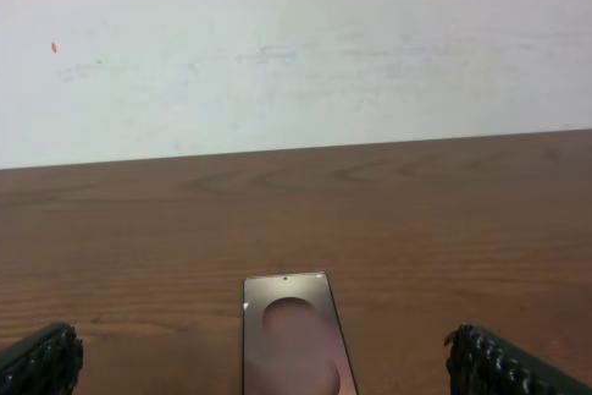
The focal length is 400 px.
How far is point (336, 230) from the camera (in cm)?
43.4
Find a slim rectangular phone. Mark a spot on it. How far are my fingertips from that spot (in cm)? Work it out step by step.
Where the fingertips would meet: at (265, 346), depth: about 9.5 cm
Slim rectangular phone: at (297, 380), depth: about 26.6 cm
Ahead = object depth - fingertip depth = 26.6 - 9.5 = 17.1 cm
Right of the fingertips: about 2.0 cm
Down from the fingertips: about 8.4 cm
Distance = sqrt(ahead^2 + right^2 + down^2) = sqrt(17.1^2 + 2.0^2 + 8.4^2) = 19.2 cm
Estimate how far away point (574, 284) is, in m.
0.352
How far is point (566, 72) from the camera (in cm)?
63.2
